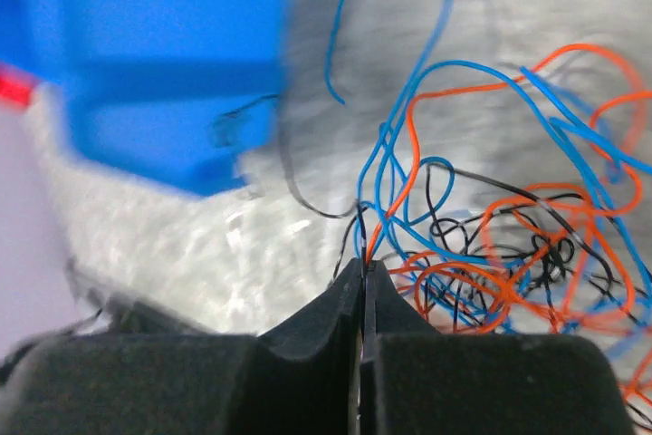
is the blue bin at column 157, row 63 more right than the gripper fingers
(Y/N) N.
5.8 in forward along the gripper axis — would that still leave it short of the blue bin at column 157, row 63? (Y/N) N.
